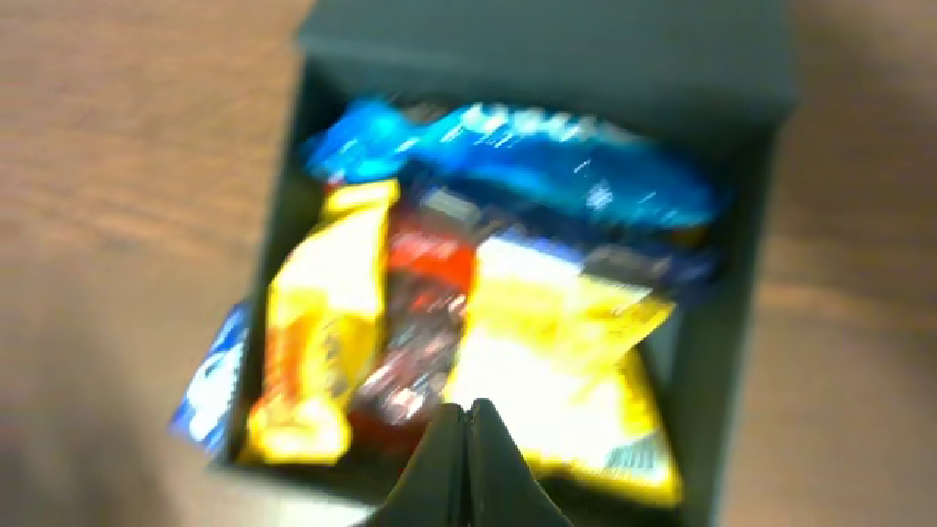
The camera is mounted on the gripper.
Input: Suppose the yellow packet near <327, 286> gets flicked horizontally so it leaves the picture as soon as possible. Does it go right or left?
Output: left
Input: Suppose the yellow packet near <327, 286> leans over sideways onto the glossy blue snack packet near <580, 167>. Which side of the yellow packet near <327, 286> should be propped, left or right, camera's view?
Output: right
